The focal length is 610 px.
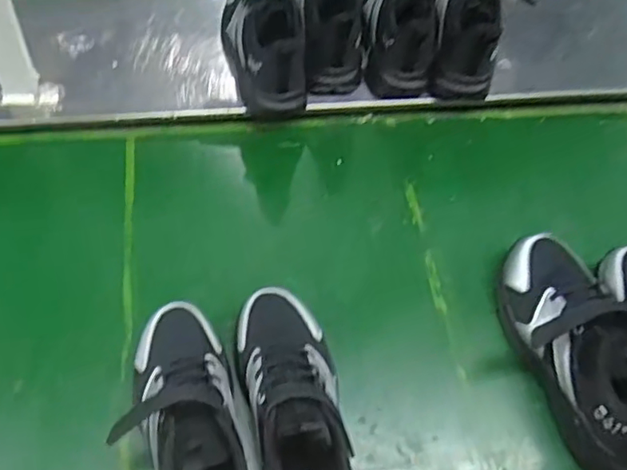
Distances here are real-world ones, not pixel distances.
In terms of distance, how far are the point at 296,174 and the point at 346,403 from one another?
0.28m

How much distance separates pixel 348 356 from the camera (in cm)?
62.2

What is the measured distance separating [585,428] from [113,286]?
481 mm

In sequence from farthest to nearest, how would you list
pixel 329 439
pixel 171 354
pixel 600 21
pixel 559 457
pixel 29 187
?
pixel 600 21, pixel 29 187, pixel 559 457, pixel 171 354, pixel 329 439

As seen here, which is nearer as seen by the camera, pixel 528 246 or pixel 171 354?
pixel 171 354

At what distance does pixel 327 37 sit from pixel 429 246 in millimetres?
279

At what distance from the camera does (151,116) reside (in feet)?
2.45

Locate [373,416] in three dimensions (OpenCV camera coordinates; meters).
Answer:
(0.056, 0.177, 0.595)

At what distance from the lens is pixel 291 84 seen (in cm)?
72.7

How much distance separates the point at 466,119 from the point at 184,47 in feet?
1.26

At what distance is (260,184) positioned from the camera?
728mm

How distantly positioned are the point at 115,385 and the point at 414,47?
0.51 m

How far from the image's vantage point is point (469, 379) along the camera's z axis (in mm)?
639

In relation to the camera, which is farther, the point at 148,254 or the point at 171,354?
the point at 148,254

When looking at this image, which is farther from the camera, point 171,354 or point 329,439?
point 171,354

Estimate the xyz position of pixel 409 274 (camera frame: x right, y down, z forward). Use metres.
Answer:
(0.103, 0.045, 0.688)

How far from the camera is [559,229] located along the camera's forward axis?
2.421 feet

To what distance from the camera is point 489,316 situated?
0.67 meters

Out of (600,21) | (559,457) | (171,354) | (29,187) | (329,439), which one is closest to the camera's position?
(329,439)

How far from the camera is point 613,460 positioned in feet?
1.87

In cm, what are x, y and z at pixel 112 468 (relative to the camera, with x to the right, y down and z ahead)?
(-18.5, 21.5, 53.6)

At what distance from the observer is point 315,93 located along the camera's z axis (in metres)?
0.79

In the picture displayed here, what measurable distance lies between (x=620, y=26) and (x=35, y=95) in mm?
776
